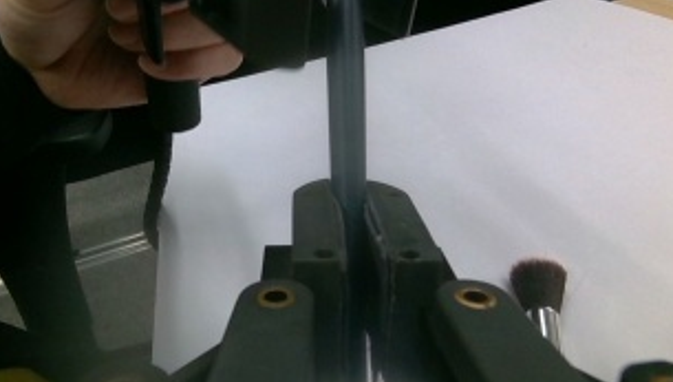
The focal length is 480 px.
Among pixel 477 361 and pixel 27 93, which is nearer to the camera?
pixel 477 361

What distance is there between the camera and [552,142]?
0.35 m

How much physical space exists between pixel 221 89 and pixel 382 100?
0.19 m

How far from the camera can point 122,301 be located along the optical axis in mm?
1322

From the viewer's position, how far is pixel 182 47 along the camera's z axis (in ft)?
0.65

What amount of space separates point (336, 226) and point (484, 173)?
10.40 inches

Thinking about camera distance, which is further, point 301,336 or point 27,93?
point 27,93

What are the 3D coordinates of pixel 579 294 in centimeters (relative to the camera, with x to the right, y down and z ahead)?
(11.9, 5.1, 24.4)

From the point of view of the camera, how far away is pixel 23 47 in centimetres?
20.5

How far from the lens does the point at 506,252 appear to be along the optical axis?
27.2 centimetres

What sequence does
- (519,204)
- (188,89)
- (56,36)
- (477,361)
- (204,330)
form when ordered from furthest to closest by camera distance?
1. (519,204)
2. (204,330)
3. (188,89)
4. (56,36)
5. (477,361)

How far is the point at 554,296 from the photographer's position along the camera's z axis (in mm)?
229

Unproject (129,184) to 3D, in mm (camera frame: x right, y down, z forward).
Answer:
(-811, -26, 1814)

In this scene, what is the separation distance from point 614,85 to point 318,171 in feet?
0.83

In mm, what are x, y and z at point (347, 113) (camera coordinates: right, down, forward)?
(2, -15, 95)

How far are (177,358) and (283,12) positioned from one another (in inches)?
8.09

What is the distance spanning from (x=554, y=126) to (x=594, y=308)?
171 mm

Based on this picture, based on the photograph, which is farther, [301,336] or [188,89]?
[188,89]

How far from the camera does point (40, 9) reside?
0.599 feet

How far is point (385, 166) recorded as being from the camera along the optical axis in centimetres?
35.7

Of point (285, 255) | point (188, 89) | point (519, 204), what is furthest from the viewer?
point (519, 204)

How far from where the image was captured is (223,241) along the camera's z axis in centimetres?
31.2

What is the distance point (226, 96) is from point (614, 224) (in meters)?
0.37
